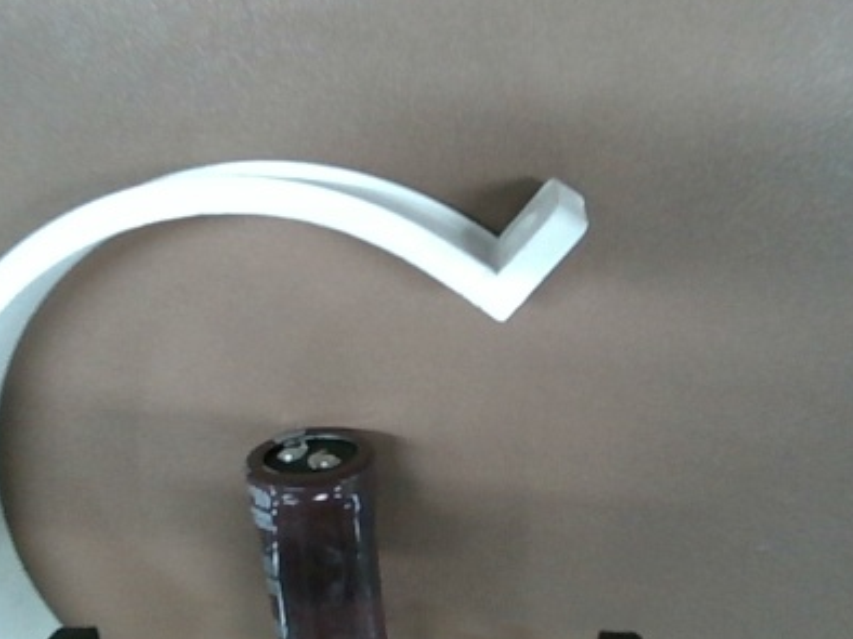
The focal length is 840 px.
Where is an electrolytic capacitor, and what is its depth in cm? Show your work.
Location: (323, 577)
Endpoints: (269, 578), (377, 567)
Size in the image = sqrt((377 - 269)^2 + (578 - 567)^2) = 109 px
Physical size ≈ 2.4 cm
Distance = focal length * physical size / size in the image = 840 * 2.4 / 109 = 18.5 cm
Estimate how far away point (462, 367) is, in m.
0.195
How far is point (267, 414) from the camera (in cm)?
20.2
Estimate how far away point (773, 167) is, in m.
0.177
